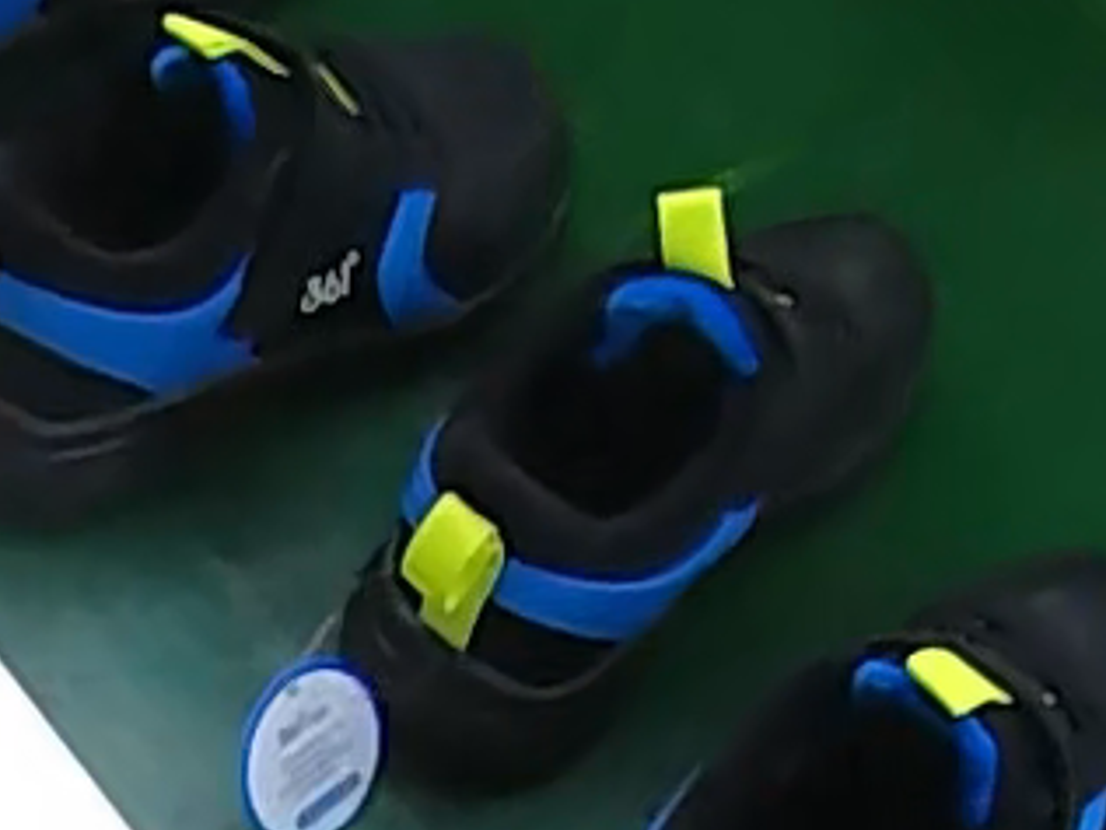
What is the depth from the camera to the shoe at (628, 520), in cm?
55.0
